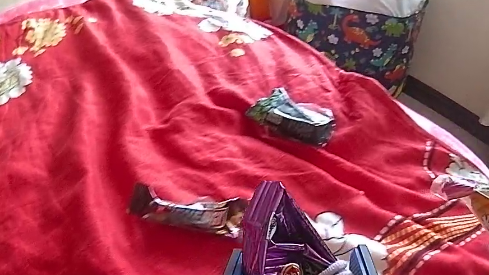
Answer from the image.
<question>Going left to right through the image, is the dark crumpled wrapper at (292, 115) the first of the brown candy bar wrapper at (189, 210) and the dark crumpled wrapper at (292, 115) you would count?</question>
<answer>no</answer>
<question>After img = np.flipud(img), which side of the brown candy bar wrapper at (189, 210) is the dark crumpled wrapper at (292, 115) on, right or left?</question>
<answer>right</answer>
